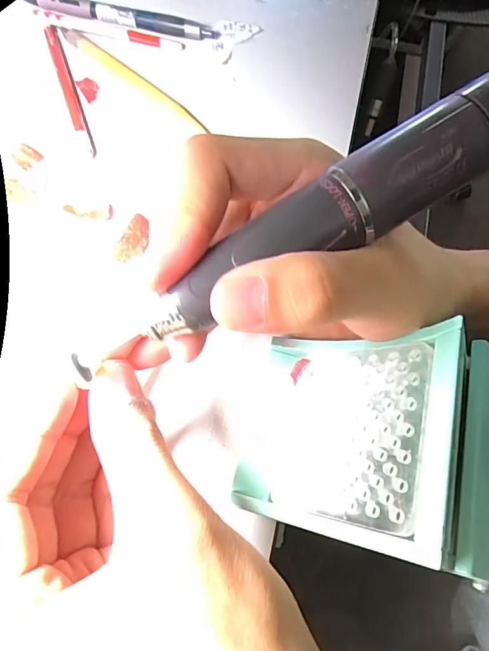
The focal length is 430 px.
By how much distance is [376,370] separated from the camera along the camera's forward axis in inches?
6.38

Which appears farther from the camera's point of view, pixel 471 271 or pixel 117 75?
pixel 117 75

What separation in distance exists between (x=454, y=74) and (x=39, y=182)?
115.2cm

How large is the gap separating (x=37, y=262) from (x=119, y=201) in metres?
0.056

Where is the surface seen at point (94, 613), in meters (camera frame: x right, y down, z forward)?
(-0.041, 0.078, 0.117)

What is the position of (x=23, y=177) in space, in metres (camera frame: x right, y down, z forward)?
(-0.130, -0.087, 0.253)

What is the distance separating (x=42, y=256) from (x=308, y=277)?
0.178 m

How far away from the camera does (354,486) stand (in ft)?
0.492

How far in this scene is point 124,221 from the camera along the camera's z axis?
243 millimetres

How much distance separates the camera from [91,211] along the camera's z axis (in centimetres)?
24.3

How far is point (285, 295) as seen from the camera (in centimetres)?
11.9

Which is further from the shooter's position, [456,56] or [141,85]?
[456,56]

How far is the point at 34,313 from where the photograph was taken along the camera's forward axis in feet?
0.774

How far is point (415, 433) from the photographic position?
14.1cm

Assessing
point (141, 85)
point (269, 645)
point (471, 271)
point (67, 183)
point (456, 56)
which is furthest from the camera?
point (456, 56)

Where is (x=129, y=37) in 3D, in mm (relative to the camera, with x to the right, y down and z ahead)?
(-80, -203, 303)

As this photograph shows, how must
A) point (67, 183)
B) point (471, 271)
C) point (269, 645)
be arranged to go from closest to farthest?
point (269, 645)
point (471, 271)
point (67, 183)

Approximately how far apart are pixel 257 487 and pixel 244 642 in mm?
68

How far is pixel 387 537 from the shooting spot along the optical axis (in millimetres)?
132

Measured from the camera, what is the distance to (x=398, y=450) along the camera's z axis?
0.467 ft

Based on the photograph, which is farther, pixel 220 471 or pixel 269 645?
pixel 220 471

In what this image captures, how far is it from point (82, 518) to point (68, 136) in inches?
8.55
